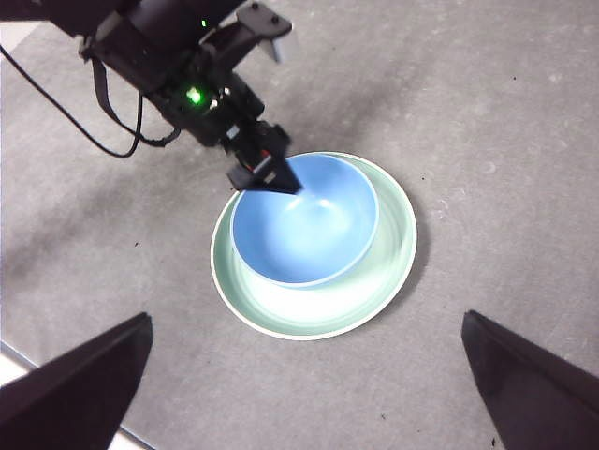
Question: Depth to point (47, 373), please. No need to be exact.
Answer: about 9 centimeters

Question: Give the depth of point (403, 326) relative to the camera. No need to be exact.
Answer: about 37 centimeters

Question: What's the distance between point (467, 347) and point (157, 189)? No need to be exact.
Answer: about 45 centimeters

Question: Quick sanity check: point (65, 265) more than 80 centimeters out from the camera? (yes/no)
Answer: no

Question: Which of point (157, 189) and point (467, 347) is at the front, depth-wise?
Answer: point (467, 347)

